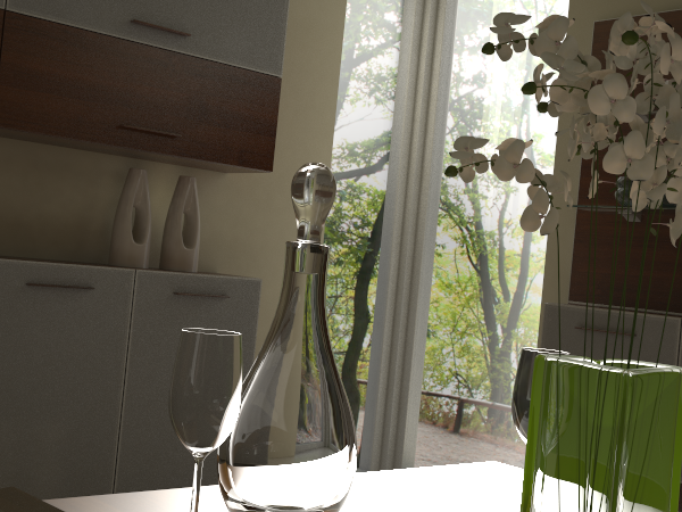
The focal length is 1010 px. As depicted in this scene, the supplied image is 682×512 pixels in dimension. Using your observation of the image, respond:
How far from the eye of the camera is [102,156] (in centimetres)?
406

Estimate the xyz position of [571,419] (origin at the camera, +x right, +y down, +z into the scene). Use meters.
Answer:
(0.22, 0.15, 0.94)

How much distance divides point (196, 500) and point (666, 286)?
3225 mm

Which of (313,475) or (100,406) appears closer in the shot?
(313,475)

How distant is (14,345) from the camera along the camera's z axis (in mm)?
3526

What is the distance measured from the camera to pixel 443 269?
201 inches

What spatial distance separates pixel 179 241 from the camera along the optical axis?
405cm

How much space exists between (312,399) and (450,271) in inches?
159

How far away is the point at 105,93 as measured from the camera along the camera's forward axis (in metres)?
3.68

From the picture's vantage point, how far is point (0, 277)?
348cm

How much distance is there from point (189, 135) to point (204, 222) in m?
0.56

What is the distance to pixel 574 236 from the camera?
429 cm

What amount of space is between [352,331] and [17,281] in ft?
6.54

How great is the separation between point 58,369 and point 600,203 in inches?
89.1

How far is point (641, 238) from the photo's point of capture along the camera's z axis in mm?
4038

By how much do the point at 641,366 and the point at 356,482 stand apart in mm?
609

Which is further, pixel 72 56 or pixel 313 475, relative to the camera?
pixel 72 56

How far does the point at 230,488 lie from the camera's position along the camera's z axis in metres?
1.09

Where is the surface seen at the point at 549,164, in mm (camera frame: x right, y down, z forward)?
(967, -424, 4631)

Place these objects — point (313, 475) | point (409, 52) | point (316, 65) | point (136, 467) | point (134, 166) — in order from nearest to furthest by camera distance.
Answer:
point (313, 475) → point (136, 467) → point (134, 166) → point (316, 65) → point (409, 52)

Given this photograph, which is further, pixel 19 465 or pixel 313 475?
pixel 19 465

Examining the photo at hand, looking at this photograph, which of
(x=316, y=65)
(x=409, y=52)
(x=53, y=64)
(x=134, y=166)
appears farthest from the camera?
(x=409, y=52)

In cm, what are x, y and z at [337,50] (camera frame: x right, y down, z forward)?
(-2, -98, 479)
